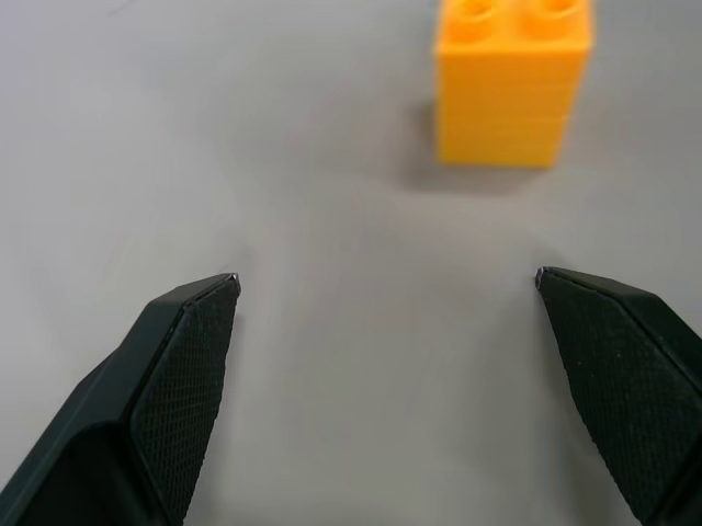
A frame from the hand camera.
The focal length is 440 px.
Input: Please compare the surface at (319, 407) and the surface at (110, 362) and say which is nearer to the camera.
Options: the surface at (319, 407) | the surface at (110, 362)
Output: the surface at (110, 362)
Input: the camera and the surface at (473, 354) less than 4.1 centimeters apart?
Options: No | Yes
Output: No
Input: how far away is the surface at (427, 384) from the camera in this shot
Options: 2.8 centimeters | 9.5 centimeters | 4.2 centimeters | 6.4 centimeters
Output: 9.5 centimeters
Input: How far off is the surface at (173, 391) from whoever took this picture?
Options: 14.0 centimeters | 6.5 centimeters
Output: 6.5 centimeters
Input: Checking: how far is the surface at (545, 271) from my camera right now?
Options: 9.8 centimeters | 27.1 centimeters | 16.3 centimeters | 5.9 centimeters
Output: 9.8 centimeters
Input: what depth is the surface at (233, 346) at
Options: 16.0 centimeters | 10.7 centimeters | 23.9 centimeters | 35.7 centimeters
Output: 10.7 centimeters
